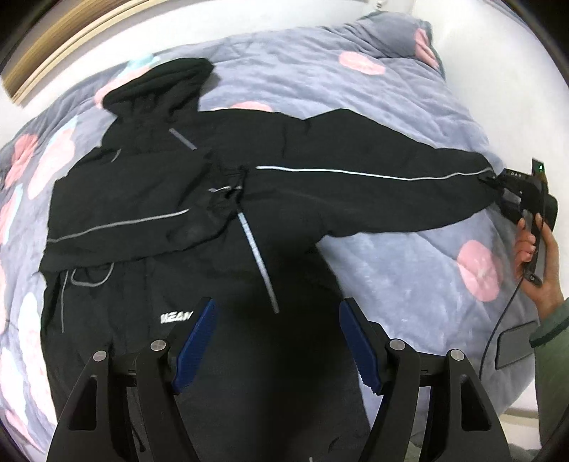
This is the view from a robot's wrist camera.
the black hooded jacket @ 228,199 range from camera - 27.5 cm.
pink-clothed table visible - No.
bed in frame - Yes.
